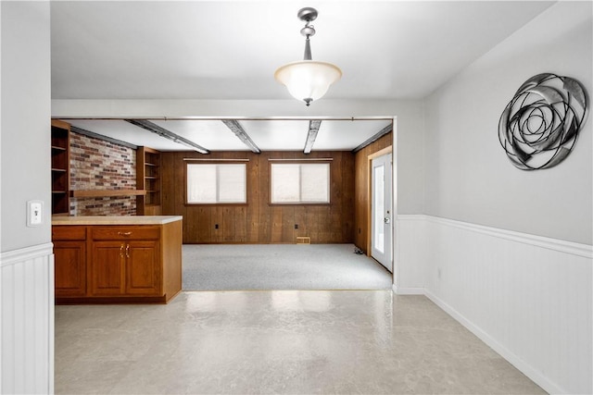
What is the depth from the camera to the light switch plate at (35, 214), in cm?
151.4
